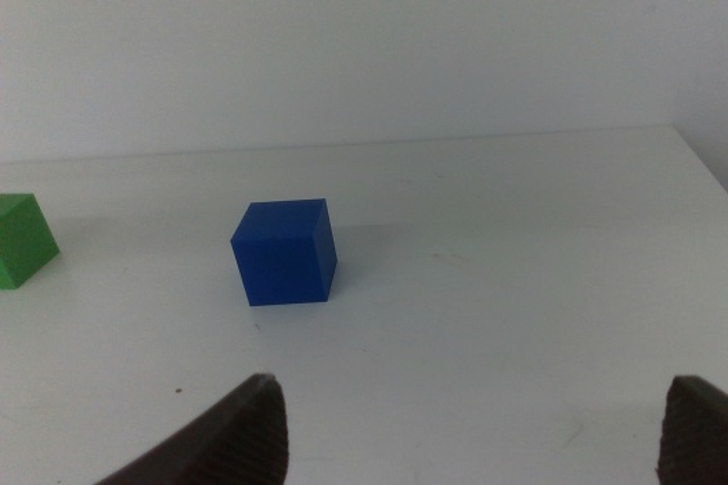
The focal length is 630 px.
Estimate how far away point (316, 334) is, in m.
0.38
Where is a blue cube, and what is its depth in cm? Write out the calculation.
Position in the image: (281, 241)
Edges: (281, 201), (287, 303)
Size in the image = √((287 − 281)² + (303 − 201)²) = 102 px
Real size ≈ 6.8 cm
Depth = focal length × real size / size in the image = 630 × 6.8 / 102 = 42.0 cm
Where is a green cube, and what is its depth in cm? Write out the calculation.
Position in the image: (29, 248)
Edges: (29, 194), (29, 276)
Size in the image = 276 − 194 = 82 px
Real size ≈ 5.9 cm
Depth = focal length × real size / size in the image = 630 × 5.9 / 82 = 45.3 cm
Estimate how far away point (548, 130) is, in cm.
64.7
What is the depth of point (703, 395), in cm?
10.5
